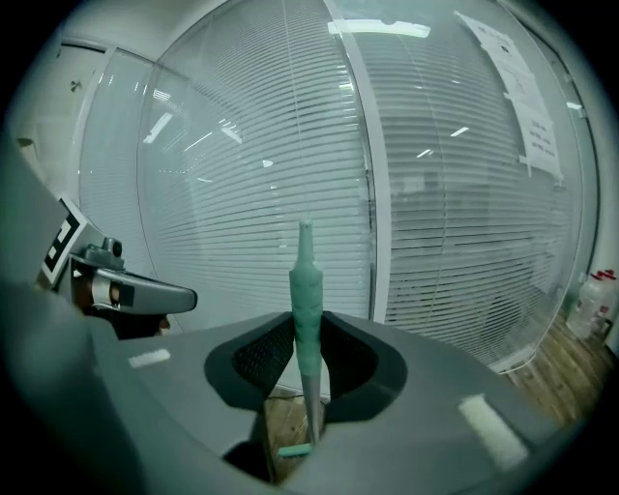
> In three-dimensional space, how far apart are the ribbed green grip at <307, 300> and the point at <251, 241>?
381 millimeters
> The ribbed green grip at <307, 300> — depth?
92 millimeters
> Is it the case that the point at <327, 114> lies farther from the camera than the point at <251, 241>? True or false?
false
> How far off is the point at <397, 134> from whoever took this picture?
264 millimeters
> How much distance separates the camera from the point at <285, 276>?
431 millimeters
